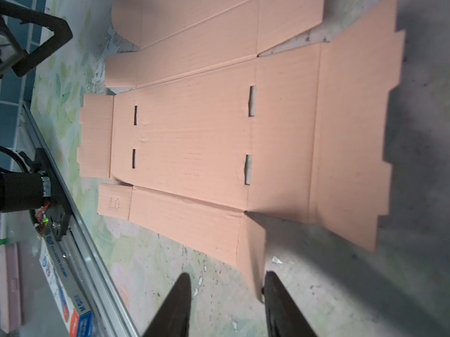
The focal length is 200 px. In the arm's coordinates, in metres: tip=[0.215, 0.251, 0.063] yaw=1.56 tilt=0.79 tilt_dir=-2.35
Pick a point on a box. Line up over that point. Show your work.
Box: pixel (74, 307)
Spot straight below the gripper: (252, 262)
Error right in the picture ≈ -0.284 m
Error up in the picture ≈ -0.121 m
Picture right, in the arm's axes = (cos(yaw), sin(yaw)) = (cos(1.56), sin(1.56)) = (0.011, 1.000)
Picture up, in the arm's axes = (-sin(yaw), cos(yaw)) = (-1.000, 0.011)
Move = error right × picture right + error up × picture up = -0.284 × (0.011, 1.000) + (-0.121) × (-1.000, 0.011) = (0.118, -0.285) m
Goal = tip + move = (0.215, 0.251) + (0.118, -0.285) = (0.333, -0.034) m
Distance to move = √(0.118² + (-0.285)²) = 0.308 m
Lined up before moving (within 0.02 m)? 0.308 ≥ 0.02, so no
